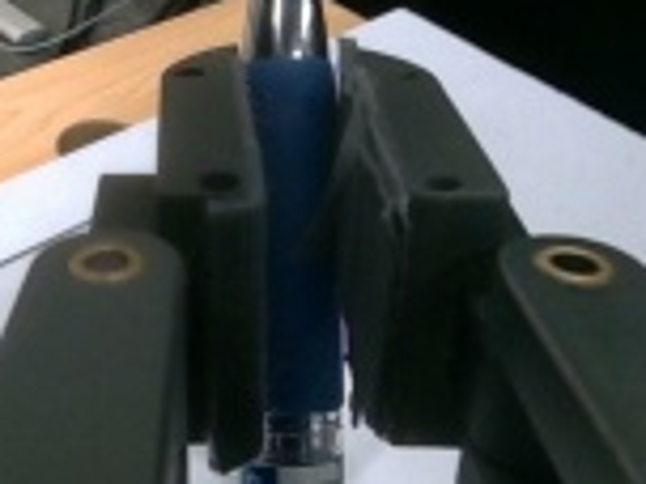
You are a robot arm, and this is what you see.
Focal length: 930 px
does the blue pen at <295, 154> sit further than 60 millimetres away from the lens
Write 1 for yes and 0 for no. 1
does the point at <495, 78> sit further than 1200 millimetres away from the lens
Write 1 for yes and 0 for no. 0
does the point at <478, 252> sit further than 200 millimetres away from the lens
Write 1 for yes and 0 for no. 0
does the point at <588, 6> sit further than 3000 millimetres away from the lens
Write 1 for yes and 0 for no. 0
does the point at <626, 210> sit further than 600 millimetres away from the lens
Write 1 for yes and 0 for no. 0
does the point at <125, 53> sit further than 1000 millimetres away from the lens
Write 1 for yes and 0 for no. 0
